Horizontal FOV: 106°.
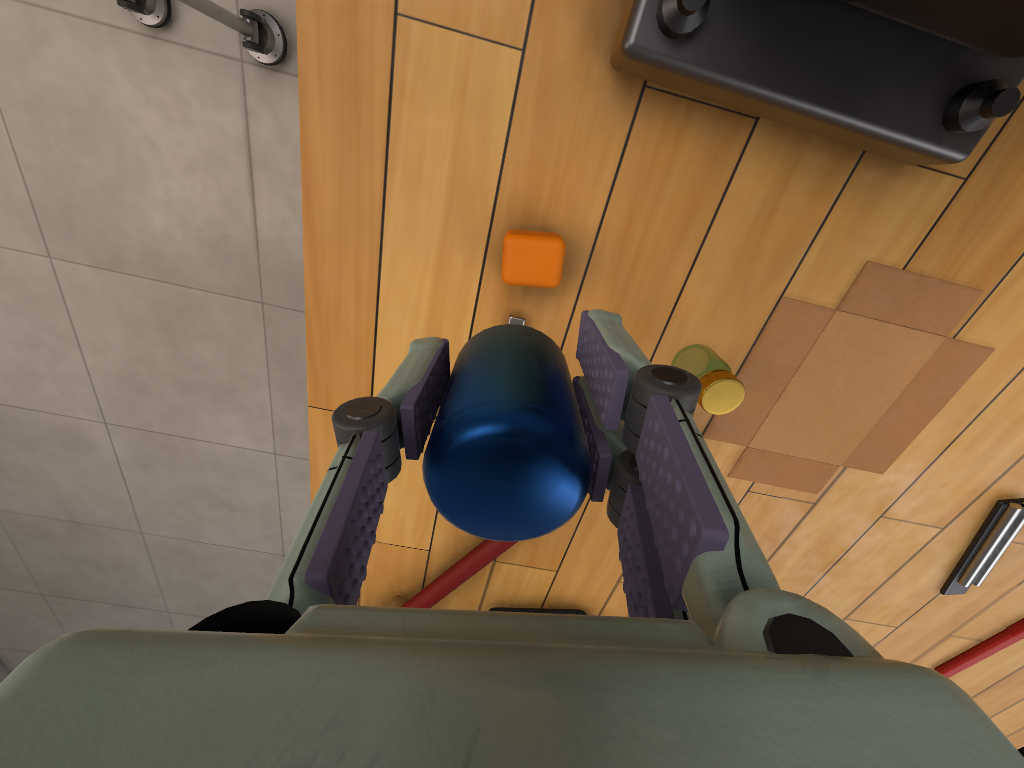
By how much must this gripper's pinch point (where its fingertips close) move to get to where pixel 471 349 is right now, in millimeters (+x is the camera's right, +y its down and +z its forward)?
(-14, -13, 9)

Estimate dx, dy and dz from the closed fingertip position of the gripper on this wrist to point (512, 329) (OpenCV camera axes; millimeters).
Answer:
(0, -21, 14)

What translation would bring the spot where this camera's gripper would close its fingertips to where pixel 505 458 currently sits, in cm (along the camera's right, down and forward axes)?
(-0.1, 1.8, -3.2)

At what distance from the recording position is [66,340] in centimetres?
125.9

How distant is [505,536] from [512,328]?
7.3 centimetres

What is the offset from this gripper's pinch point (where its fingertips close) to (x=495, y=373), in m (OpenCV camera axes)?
(-0.005, -0.004, -0.017)

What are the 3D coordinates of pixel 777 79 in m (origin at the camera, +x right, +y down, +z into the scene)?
(0.185, -0.212, 0.269)

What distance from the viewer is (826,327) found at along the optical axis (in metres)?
0.403

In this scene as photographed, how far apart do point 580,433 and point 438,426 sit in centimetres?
3.9

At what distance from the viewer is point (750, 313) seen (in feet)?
1.312

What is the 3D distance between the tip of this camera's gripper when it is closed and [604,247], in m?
0.289

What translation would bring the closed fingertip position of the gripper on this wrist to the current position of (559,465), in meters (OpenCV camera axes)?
(0.012, 0.020, -0.031)

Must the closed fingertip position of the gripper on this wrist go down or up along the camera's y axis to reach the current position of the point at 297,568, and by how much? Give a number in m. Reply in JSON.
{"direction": "down", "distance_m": 0.027}

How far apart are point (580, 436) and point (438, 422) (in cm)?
3.9

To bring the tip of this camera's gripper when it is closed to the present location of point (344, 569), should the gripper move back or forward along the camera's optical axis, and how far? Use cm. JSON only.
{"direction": "back", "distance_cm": 6.5}

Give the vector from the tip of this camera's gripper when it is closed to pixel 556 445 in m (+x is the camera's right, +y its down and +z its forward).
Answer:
(0.011, 0.015, -0.034)

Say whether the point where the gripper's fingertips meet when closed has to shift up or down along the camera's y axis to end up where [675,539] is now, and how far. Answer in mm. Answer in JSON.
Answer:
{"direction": "down", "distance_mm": 24}

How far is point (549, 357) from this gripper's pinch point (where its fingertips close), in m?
0.016

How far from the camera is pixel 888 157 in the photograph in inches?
12.73

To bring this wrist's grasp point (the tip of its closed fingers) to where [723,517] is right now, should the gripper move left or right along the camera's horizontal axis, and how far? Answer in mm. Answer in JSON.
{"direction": "right", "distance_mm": 30}
